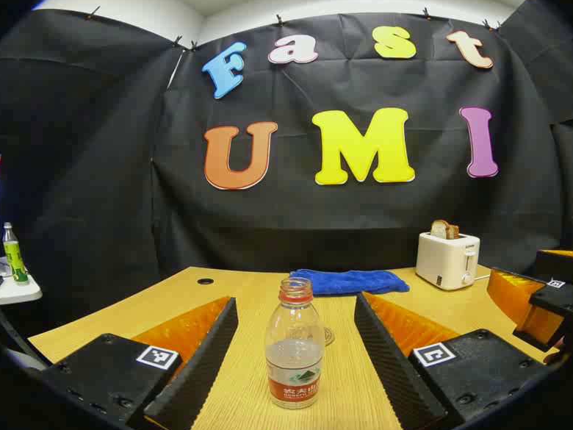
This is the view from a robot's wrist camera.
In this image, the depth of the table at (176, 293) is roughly 21.5 inches.
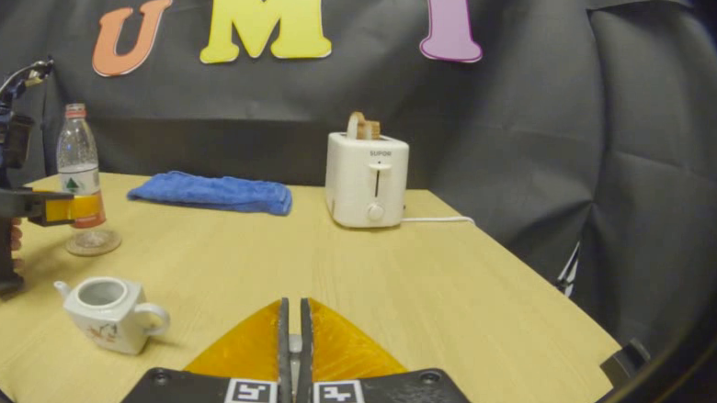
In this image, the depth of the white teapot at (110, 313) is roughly 5.5 inches.
